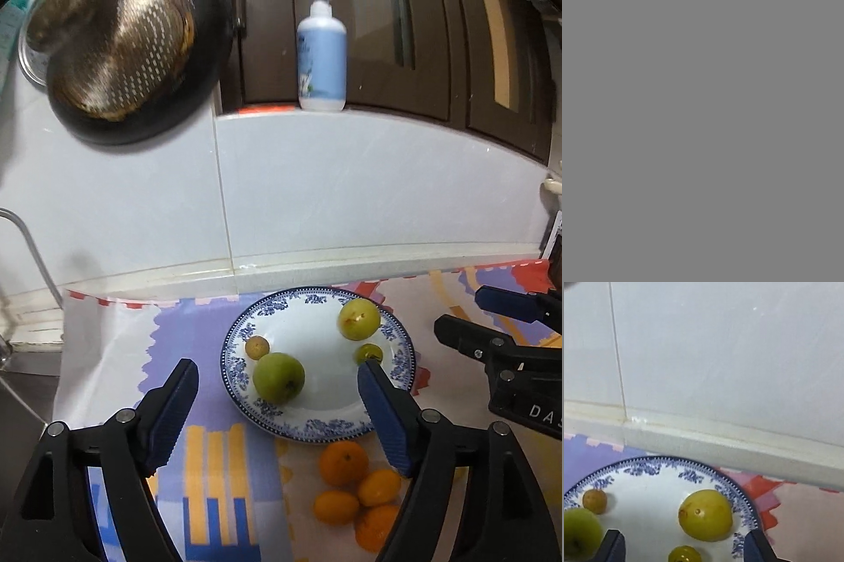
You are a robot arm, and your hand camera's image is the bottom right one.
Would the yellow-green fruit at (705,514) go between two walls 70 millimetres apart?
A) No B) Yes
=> B
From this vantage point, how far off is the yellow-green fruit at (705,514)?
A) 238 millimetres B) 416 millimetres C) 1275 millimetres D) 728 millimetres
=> A
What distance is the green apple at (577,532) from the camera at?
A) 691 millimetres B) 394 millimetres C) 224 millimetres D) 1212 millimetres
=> C
